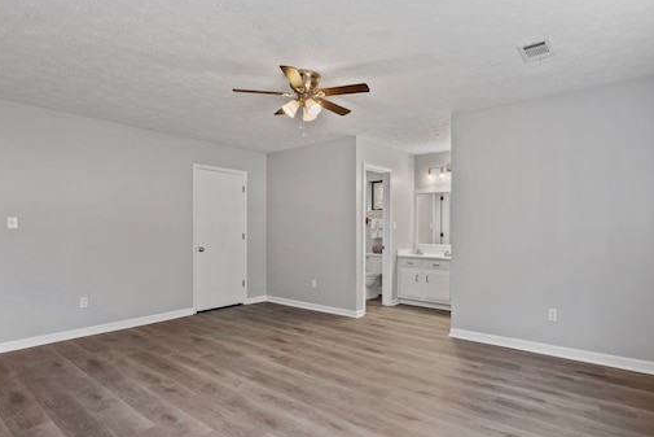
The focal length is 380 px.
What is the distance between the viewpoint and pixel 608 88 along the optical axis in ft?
10.6

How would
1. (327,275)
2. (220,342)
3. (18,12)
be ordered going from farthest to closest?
(327,275), (220,342), (18,12)

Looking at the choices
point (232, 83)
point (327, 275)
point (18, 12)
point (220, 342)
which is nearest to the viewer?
point (18, 12)

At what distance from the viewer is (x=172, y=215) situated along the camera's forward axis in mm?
5373

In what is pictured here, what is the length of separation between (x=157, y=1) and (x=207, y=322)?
3887 mm

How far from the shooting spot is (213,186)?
5.84 m

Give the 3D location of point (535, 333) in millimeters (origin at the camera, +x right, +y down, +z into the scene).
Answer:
(2085, 1152, 3602)

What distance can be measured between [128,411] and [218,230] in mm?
3447

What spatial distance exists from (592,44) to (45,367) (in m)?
5.14

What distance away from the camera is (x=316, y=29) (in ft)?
8.20

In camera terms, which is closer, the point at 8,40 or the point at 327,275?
the point at 8,40

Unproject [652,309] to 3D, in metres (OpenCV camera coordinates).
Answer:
(2.75, 0.77, 2.98)

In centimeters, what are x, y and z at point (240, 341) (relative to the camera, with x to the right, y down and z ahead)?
(-94, 136, 422)

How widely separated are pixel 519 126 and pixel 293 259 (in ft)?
12.4

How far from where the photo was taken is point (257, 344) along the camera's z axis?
411 centimetres

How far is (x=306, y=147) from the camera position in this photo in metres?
5.94

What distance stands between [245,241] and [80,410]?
370 centimetres

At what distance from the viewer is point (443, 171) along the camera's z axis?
244 inches

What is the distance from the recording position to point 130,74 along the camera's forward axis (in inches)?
132

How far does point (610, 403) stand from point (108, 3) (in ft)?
13.6

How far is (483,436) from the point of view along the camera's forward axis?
2179 millimetres

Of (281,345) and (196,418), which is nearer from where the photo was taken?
(196,418)

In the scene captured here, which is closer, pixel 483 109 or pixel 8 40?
pixel 8 40
